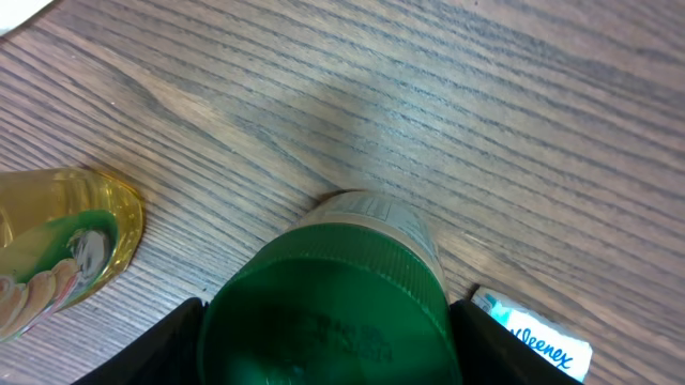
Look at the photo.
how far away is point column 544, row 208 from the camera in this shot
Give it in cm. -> 16.7
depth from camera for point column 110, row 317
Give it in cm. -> 16.9
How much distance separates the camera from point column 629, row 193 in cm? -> 16.7
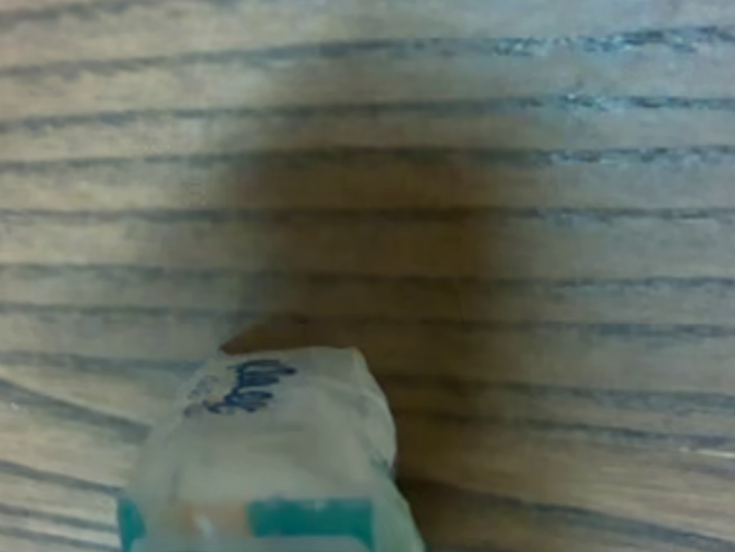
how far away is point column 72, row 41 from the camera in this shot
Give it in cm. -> 10.0
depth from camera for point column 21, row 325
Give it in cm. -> 10.6
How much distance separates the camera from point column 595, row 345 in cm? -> 9.9
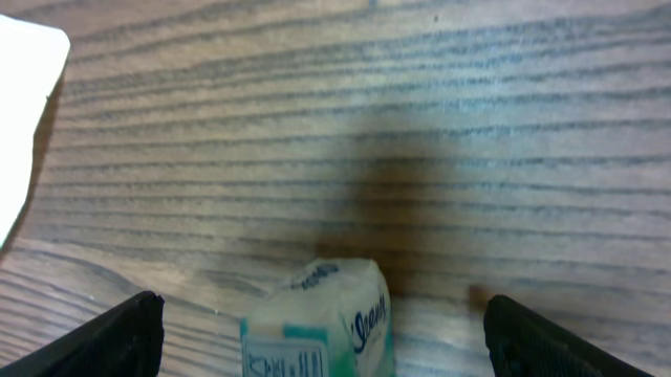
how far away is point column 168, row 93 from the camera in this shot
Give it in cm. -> 12.9
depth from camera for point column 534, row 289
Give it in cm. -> 10.5
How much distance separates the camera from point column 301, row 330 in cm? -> 7.5
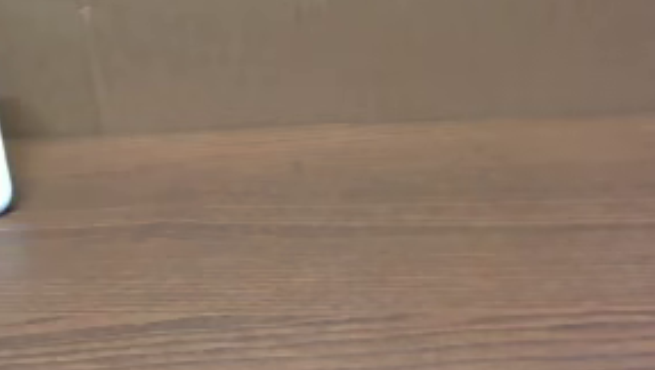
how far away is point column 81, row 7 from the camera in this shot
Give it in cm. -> 58.1
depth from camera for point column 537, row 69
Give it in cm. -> 61.9
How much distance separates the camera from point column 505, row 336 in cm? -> 39.6
